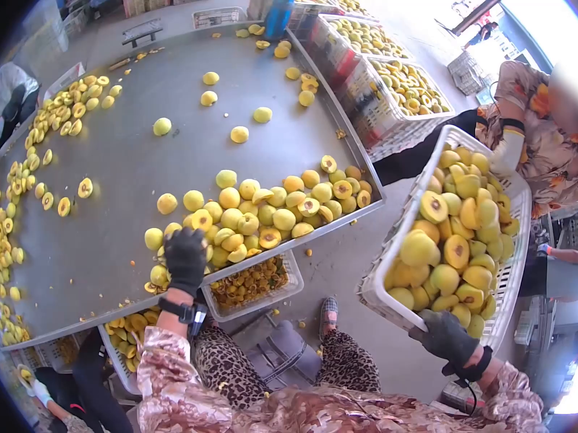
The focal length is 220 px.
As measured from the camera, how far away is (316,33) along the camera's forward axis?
2.874 ft

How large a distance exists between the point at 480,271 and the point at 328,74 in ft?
3.612

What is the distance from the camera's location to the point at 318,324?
3.494 ft

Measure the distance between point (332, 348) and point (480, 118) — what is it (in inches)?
44.05

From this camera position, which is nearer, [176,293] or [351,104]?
[176,293]

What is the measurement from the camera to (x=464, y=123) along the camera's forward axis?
2.088 ft

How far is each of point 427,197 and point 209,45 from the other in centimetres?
109.9

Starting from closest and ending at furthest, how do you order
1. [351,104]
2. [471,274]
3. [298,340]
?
[471,274] → [298,340] → [351,104]

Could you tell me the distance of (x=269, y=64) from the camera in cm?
86.8

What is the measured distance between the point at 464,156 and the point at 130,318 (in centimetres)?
125.3

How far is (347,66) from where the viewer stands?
0.846 m

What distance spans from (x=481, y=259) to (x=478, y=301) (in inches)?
3.64

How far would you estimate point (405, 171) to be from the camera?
94.4cm

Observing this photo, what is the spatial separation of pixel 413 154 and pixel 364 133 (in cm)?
25.9

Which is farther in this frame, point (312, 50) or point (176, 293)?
point (312, 50)

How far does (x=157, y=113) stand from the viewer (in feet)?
2.209

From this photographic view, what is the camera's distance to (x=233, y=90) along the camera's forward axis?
0.774 metres

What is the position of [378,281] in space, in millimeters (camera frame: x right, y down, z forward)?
(151, 111, 345)

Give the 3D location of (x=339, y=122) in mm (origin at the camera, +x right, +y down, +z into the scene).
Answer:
(202, -385, 830)

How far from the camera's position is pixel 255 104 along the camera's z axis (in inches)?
31.05

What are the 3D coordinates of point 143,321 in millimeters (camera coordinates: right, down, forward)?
(-545, 386, 628)

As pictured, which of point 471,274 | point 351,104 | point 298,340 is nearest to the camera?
point 471,274
